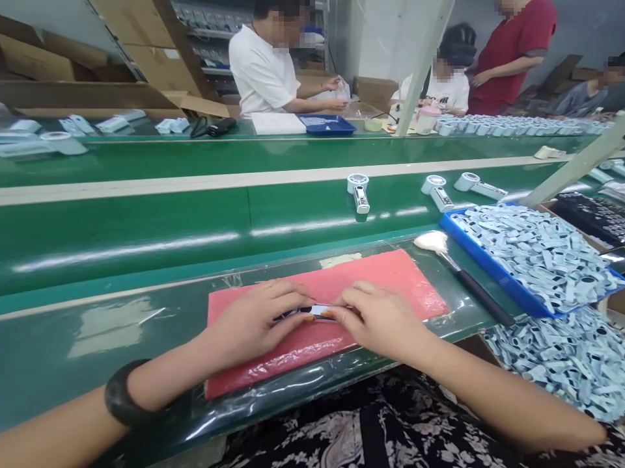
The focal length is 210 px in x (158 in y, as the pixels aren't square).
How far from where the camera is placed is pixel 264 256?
0.44 meters

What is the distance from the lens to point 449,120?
94.7cm

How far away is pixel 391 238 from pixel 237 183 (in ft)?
1.48

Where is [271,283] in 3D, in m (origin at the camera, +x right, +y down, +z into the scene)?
(-0.050, 0.086, 0.292)

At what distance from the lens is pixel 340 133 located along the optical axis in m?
0.92

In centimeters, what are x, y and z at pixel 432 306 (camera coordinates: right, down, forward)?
(20.0, 16.5, 31.1)

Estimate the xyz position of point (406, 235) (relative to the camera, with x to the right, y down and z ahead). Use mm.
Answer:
(216, 4, 439)

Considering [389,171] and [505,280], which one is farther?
[389,171]

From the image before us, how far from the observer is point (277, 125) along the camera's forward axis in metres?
0.90

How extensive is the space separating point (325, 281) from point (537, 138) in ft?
5.72

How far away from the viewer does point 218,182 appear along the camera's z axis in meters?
0.62

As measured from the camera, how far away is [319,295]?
1.103ft

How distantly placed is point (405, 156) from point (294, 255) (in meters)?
1.08

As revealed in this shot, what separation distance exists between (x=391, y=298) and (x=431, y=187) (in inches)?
18.64

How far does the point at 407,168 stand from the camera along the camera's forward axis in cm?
64.9

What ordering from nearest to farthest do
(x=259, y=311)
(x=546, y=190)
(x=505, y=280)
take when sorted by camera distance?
(x=259, y=311)
(x=505, y=280)
(x=546, y=190)

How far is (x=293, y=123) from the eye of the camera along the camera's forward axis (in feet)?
2.98

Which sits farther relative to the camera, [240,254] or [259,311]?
[240,254]

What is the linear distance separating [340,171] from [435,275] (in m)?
0.50

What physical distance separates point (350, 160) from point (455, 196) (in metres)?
0.80

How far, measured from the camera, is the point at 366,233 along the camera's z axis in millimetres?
461

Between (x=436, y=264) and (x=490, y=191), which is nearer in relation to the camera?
(x=436, y=264)

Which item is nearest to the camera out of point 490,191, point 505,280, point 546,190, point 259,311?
point 259,311
